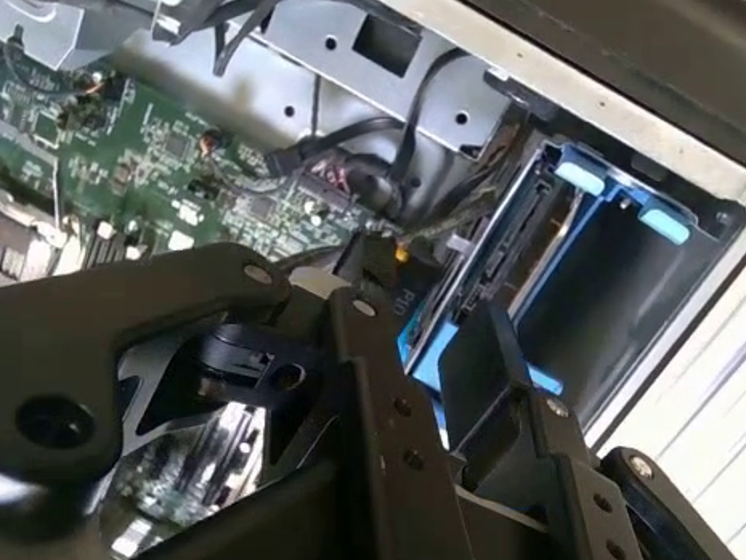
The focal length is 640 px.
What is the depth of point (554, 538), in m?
0.09
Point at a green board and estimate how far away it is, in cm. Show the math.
Location: (130, 166)
Opposite edges: (97, 221), (152, 87)
Span in the image = sqrt((152 - 97)^2 + (221 - 87)^2) = 145 px
Real span ≈ 8.7 cm
Distance = focal length * real span / span in the image = 640 * 8.7 / 145 = 38.4 cm
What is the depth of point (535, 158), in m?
0.21
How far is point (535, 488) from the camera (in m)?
0.10
